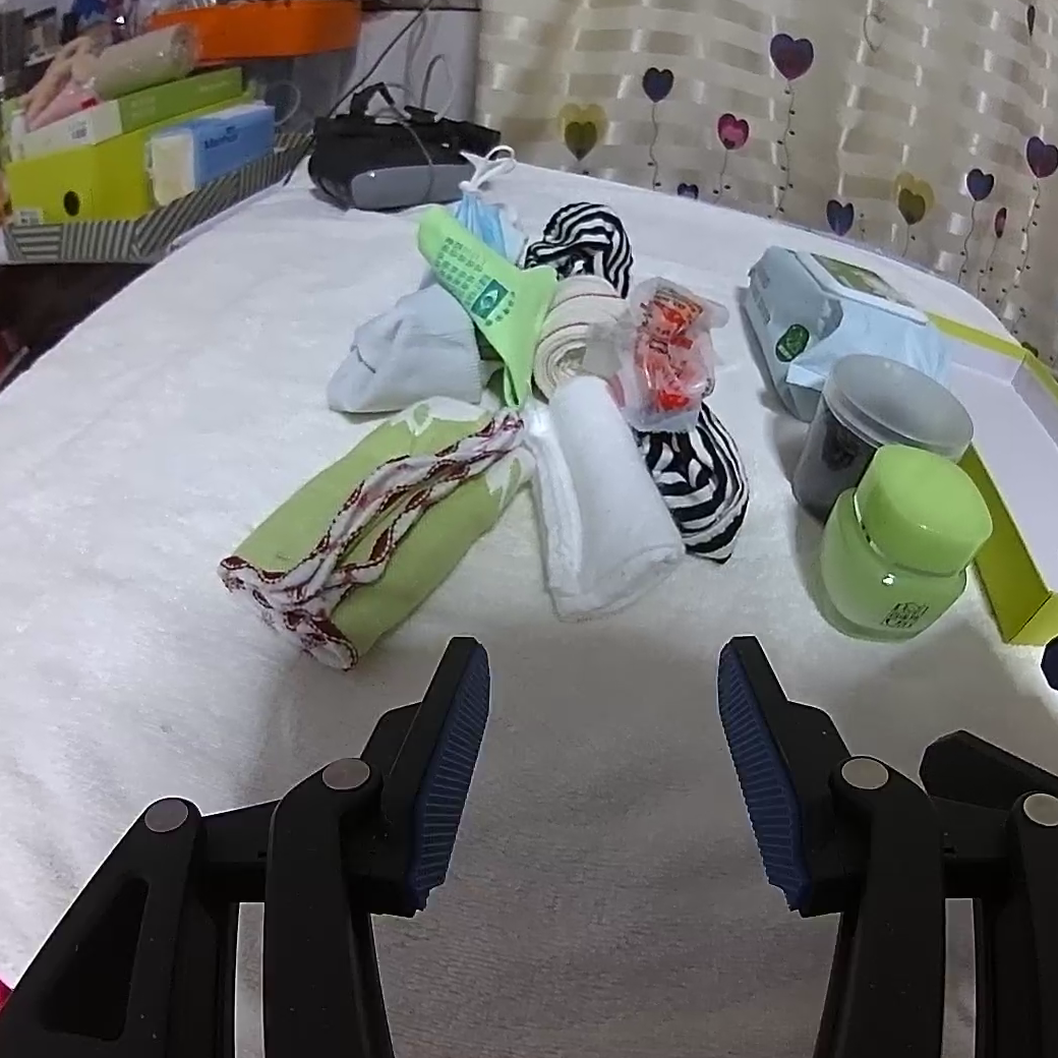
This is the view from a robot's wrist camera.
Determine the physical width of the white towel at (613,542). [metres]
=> 0.04 metres.
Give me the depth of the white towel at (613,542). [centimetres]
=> 20 centimetres.
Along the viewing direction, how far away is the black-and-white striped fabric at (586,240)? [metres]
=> 0.33 metres.
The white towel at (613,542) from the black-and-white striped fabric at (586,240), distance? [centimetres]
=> 20 centimetres.
